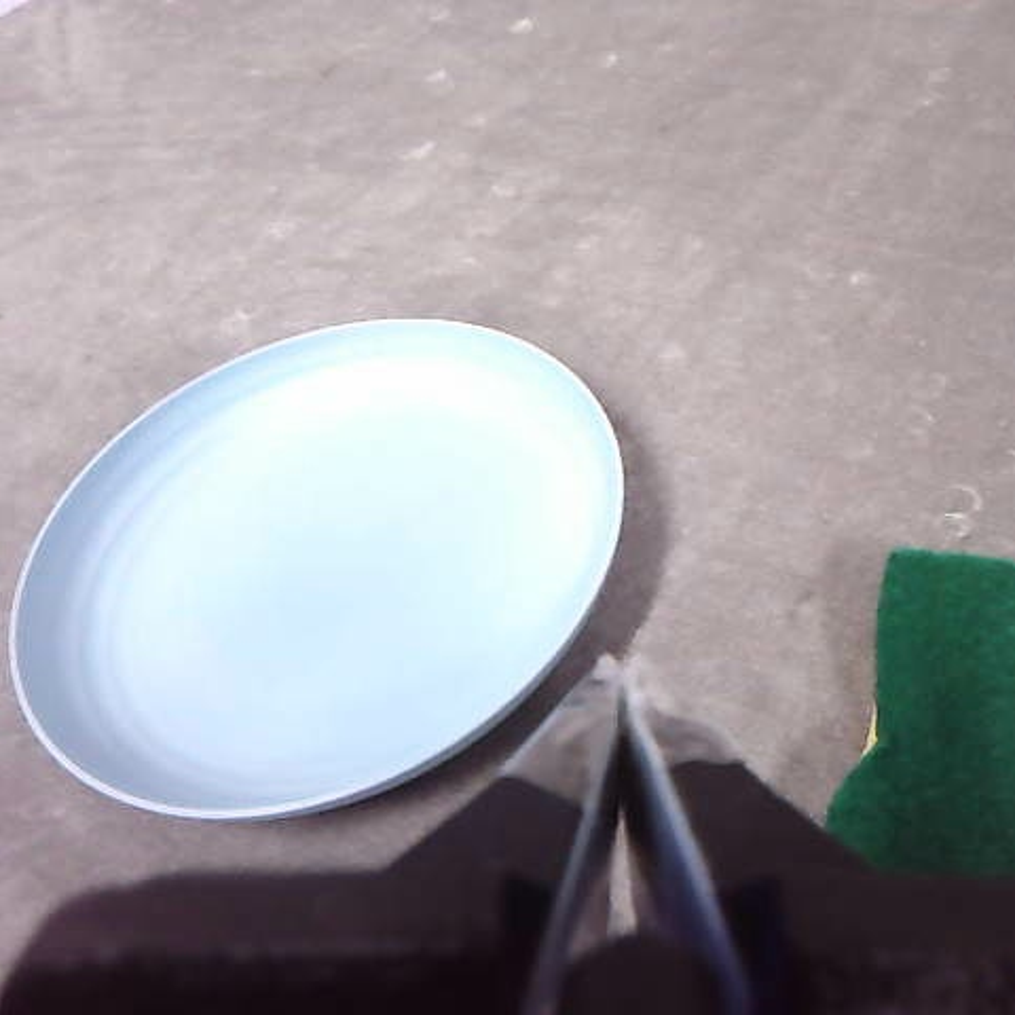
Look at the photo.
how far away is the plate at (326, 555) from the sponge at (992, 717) 21.7 centimeters
